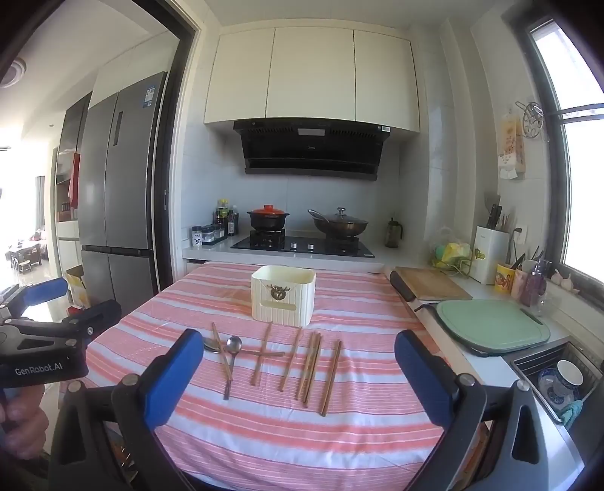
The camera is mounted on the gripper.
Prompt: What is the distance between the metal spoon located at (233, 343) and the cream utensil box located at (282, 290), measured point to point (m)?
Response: I'd say 0.178 meters.

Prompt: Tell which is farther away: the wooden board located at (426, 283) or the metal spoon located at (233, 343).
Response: the wooden board

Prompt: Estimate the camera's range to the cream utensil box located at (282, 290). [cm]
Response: I'd estimate 57.5 centimeters.

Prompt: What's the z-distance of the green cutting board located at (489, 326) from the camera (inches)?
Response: It's about 17.1 inches away.

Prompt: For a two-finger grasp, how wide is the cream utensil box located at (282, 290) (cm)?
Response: Looks like 16.3 centimeters.

